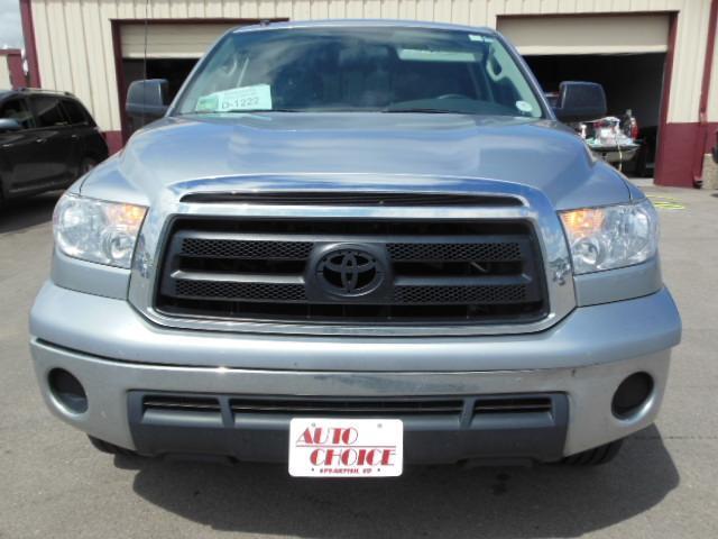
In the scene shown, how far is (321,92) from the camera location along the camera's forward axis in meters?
3.18

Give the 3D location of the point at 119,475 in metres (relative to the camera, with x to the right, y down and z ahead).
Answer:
(-0.96, 0.83, 2.72)

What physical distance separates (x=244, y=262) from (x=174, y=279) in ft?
0.69

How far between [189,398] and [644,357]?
1.37 metres

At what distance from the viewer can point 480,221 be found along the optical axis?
1.96 metres

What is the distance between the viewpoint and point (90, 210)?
2180 mm

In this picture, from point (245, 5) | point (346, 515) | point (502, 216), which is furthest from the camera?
point (245, 5)

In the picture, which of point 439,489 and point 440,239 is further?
point 439,489

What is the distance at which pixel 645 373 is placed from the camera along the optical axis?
2090 mm

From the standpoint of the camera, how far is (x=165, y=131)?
2.58 meters

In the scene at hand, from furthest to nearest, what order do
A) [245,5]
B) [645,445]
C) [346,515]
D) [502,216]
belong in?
[245,5] → [645,445] → [346,515] → [502,216]

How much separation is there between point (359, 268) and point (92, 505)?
1438 mm

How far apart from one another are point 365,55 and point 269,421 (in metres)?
2.10

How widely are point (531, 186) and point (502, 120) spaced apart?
89 centimetres

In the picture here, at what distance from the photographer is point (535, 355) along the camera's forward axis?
193cm

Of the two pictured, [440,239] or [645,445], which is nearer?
[440,239]

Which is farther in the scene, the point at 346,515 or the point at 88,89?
the point at 88,89

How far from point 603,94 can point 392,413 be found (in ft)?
8.04

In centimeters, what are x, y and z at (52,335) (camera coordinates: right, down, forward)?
(-95, 20, 209)

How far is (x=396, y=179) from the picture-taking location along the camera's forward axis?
1.96 metres

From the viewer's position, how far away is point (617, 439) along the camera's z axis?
7.13 feet

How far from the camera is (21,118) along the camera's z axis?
29.3ft

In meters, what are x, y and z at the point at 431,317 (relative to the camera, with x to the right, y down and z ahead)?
(0.22, 0.14, 2.01)
